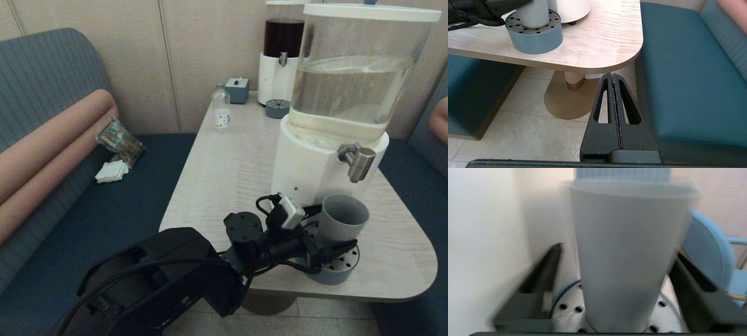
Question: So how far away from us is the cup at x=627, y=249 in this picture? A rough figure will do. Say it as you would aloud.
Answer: seven centimetres

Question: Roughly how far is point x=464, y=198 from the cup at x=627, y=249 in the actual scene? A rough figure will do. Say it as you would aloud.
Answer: eight centimetres

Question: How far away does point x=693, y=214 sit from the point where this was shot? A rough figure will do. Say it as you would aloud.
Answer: sixty centimetres

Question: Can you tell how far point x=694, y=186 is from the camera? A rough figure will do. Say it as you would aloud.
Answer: eighty-eight centimetres

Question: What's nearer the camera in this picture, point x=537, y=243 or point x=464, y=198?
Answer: point x=464, y=198

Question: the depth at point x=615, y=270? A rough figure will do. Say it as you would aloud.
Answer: eight centimetres

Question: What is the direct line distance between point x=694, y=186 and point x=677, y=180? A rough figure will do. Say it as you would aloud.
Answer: eleven centimetres

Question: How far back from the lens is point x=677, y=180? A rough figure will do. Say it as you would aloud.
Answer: eighty-nine centimetres

